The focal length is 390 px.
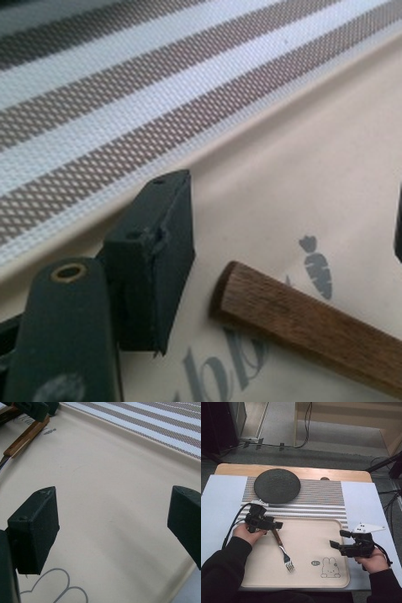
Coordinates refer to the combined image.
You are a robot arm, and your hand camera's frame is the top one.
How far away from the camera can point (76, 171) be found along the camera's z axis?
0.379 ft

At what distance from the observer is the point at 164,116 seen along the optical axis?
0.426 feet

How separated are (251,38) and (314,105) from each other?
0.038 metres

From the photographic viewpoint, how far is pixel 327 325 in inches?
4.11

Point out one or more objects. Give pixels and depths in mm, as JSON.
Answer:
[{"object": "wooden handle", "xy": [343, 339], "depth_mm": 104}]

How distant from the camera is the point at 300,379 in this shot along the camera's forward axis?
0.106 metres

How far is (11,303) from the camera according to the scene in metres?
0.089

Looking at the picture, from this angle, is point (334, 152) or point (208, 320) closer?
point (208, 320)

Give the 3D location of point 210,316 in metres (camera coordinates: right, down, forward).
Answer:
(0.003, 0.031, 0.106)

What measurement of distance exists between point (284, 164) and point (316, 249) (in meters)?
0.030

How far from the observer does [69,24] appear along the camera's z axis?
0.134 metres

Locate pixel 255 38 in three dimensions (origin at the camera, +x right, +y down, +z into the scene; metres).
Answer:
(0.022, -0.065, 0.154)

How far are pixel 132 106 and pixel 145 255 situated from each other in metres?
0.074

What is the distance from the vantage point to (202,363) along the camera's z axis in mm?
102

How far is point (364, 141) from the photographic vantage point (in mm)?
144

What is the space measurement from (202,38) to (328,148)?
63mm

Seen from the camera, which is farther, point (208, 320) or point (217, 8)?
point (217, 8)

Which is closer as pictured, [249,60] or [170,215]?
[170,215]
